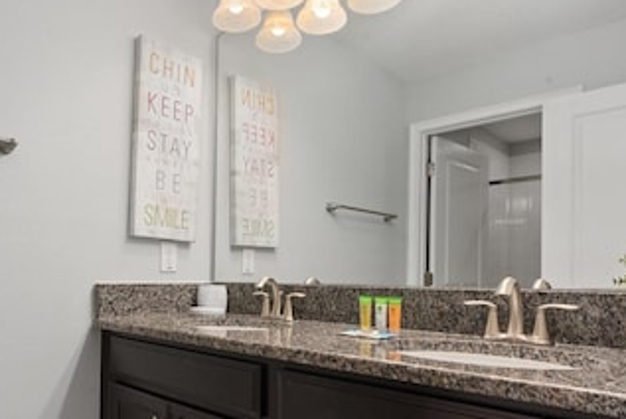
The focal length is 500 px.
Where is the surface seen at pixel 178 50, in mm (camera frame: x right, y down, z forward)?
(-545, -614, 2002)

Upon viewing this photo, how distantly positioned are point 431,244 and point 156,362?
0.90 m

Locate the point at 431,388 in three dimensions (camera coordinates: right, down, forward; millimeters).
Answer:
(194, 313, 897)

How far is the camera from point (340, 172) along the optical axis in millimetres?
1860

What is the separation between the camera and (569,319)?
133 cm

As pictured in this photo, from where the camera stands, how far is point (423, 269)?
1.62m

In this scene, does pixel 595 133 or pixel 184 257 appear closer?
pixel 595 133

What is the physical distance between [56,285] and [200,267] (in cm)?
62

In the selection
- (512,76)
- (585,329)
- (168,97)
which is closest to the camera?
(585,329)

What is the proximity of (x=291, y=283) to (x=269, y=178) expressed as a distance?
437 millimetres

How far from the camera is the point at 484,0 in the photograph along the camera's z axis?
1637 millimetres

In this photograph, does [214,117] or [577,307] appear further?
[214,117]

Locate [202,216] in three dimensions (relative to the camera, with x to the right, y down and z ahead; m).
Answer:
(-0.46, 0.03, 2.02)

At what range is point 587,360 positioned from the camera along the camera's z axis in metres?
1.09

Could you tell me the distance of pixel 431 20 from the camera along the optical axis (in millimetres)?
1734

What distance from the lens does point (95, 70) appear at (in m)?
1.70

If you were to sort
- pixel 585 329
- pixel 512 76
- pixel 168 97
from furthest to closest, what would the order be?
pixel 168 97 > pixel 512 76 > pixel 585 329

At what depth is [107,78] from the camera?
1735 mm

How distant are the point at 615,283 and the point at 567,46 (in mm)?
603

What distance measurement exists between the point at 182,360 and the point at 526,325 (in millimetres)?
884

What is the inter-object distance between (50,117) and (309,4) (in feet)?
3.25

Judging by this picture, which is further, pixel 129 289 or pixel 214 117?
pixel 214 117

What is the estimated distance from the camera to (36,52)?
154cm
